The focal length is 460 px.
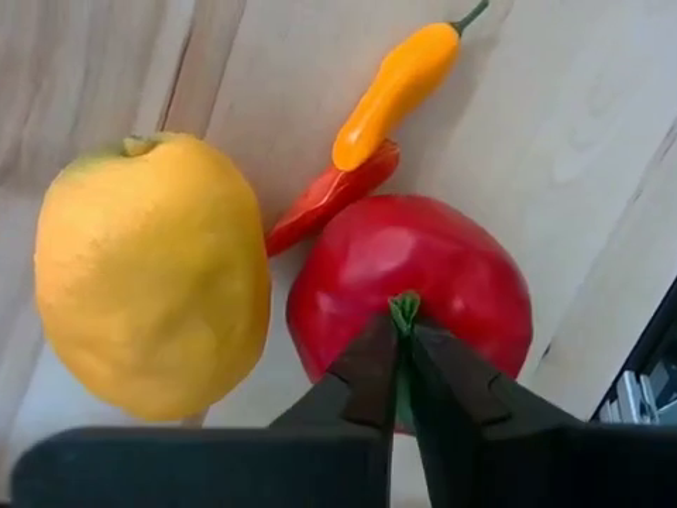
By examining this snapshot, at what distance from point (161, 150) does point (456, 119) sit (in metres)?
0.100

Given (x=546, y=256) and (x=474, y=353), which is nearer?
(x=474, y=353)

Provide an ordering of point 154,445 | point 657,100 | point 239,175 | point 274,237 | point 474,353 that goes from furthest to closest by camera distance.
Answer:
point 657,100 > point 274,237 > point 239,175 > point 474,353 > point 154,445

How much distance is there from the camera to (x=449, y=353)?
0.080 metres

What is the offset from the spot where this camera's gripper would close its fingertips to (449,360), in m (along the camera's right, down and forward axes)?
(0.003, -0.002, -0.032)

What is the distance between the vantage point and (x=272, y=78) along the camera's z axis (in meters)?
0.139

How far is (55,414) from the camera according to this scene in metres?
0.159

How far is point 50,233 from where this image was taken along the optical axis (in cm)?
9.7

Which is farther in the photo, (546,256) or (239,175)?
(546,256)

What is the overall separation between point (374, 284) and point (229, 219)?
3.8 cm

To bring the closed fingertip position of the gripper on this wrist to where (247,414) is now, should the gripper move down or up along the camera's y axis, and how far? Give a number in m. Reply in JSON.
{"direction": "down", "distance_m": 0.042}

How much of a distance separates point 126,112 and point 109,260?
58 mm

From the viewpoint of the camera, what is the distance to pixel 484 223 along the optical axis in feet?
0.575

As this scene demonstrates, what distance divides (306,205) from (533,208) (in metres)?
0.095

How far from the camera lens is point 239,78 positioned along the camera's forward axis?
13.7 cm

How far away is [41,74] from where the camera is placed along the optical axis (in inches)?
4.93

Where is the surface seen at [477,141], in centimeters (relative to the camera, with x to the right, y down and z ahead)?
(5.0, -4.0, 16.3)

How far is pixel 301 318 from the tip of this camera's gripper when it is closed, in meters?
0.029

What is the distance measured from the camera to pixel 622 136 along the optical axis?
178 mm

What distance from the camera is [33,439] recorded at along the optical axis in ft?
0.526

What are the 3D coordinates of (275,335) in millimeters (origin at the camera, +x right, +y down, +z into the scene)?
(-23, 30, 169)

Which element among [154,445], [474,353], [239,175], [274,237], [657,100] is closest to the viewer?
[154,445]

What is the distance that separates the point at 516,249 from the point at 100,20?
16.0 centimetres

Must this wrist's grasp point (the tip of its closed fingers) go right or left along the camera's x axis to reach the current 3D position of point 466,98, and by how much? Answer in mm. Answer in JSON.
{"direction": "right", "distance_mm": 28}

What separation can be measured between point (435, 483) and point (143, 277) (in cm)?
6.9

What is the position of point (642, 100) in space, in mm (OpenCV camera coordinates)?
(121, -61, 174)

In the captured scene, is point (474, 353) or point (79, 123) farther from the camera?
point (79, 123)
